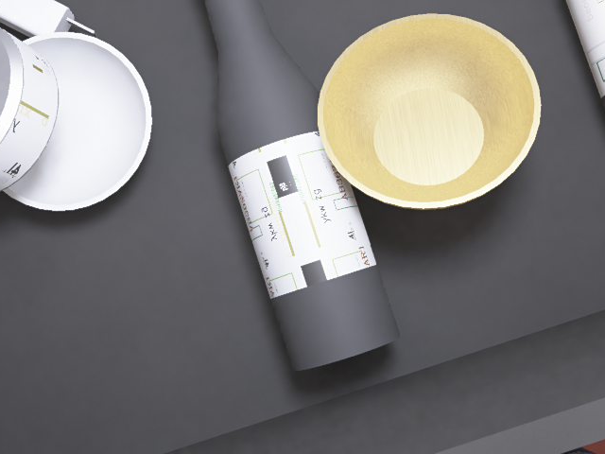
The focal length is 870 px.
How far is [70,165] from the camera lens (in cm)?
49.5

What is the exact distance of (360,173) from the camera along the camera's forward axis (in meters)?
0.46

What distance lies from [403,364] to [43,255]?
21.5 cm

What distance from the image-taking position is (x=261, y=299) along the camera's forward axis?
0.50 m

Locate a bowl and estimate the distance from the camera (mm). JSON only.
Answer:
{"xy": [428, 111], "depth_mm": 479}

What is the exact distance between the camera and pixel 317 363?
0.44m

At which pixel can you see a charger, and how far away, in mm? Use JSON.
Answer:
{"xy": [35, 16], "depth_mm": 486}

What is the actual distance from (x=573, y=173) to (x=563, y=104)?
0.134 ft

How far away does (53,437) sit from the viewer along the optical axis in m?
0.48

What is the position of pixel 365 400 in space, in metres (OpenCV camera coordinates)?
(0.032, 0.088, 0.444)

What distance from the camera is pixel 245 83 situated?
45.3 centimetres

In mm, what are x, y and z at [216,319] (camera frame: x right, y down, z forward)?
(-49, 53, 495)

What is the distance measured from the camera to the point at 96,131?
0.50 metres

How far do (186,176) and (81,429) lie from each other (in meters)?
0.16

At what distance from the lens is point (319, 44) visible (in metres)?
0.51

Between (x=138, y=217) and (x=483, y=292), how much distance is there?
0.665ft
